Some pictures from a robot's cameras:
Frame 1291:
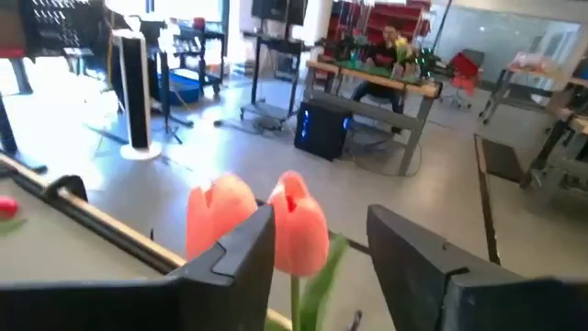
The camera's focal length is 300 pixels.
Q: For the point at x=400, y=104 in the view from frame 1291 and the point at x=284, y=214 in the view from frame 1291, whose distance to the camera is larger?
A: Farther: the point at x=400, y=104 in the view from frame 1291
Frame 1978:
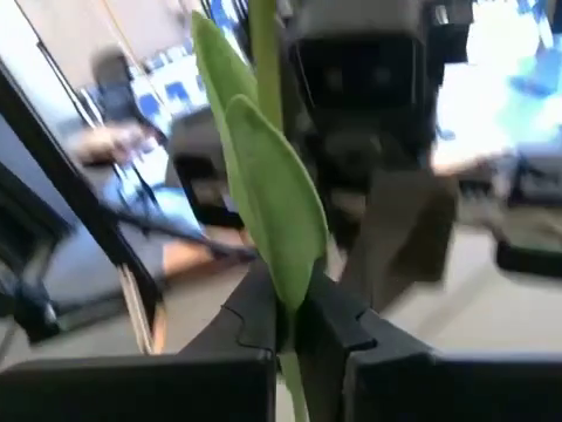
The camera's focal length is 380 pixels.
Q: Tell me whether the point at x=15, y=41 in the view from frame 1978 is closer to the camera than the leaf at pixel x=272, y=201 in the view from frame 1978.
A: no
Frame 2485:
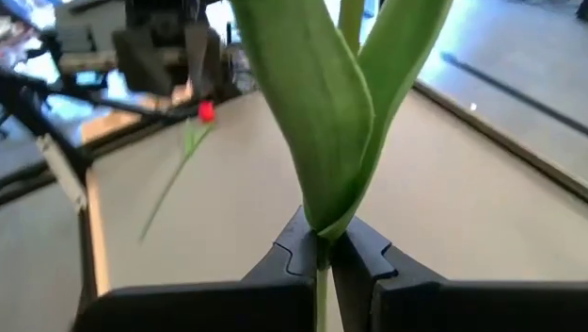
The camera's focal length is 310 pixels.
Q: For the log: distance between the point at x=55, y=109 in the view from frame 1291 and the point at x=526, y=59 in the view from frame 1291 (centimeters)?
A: Looks like 630 cm.
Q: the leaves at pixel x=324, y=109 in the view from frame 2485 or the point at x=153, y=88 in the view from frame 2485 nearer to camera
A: The leaves at pixel x=324, y=109 in the view from frame 2485 sits closer.
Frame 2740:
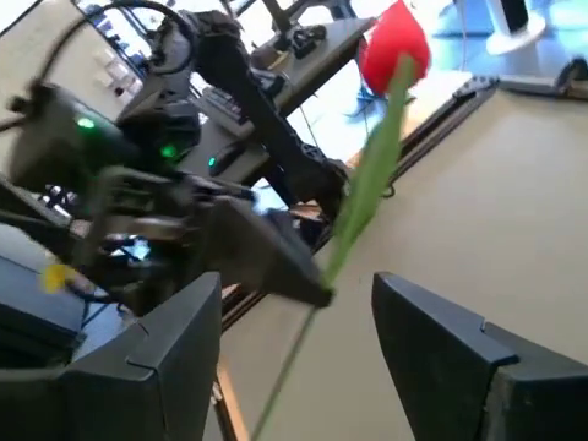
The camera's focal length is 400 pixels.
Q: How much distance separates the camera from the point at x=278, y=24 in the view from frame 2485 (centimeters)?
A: I'd say 7 cm.
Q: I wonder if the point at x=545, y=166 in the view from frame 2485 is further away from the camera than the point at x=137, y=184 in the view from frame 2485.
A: no
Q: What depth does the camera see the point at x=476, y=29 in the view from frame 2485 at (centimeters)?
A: The depth is 243 cm.
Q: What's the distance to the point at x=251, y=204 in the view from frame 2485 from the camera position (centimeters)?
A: Somewhere near 56 cm.
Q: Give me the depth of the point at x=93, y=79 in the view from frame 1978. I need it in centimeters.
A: Looks like 297 cm.
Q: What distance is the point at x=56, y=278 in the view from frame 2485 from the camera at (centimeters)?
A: About 52 cm.
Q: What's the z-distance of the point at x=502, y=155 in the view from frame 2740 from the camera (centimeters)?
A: Depth: 66 cm.
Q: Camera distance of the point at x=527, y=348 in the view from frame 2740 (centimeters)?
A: The point at x=527, y=348 in the view from frame 2740 sits about 7 cm away.
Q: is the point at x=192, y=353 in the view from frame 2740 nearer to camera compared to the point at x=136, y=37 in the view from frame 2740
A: yes
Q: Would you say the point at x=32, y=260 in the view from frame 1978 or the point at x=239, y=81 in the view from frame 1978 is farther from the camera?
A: The point at x=32, y=260 in the view from frame 1978, it's more distant.
